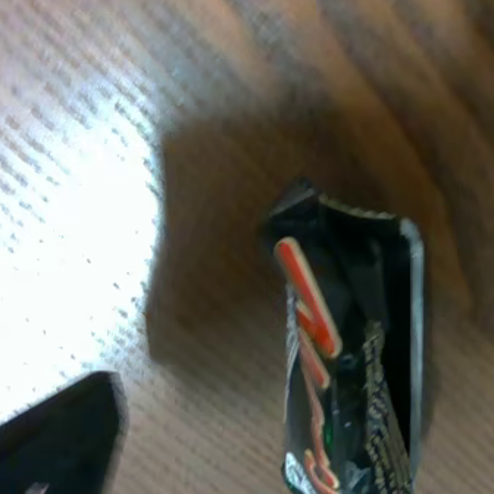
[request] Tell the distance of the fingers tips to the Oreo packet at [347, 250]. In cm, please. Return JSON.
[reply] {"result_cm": 3.9}
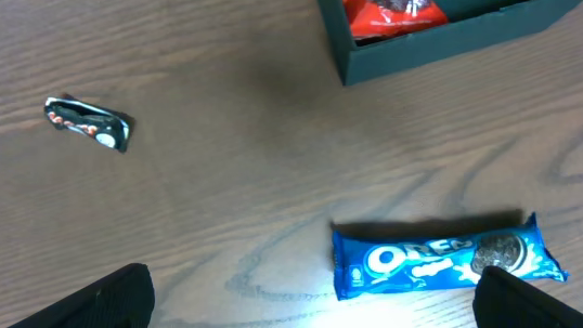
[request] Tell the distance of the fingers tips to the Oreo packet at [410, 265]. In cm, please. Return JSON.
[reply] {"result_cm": 20.6}
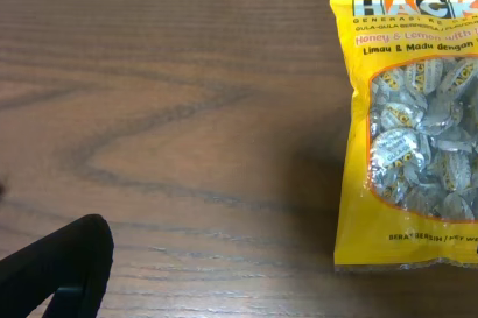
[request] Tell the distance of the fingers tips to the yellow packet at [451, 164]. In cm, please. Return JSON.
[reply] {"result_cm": 11.0}
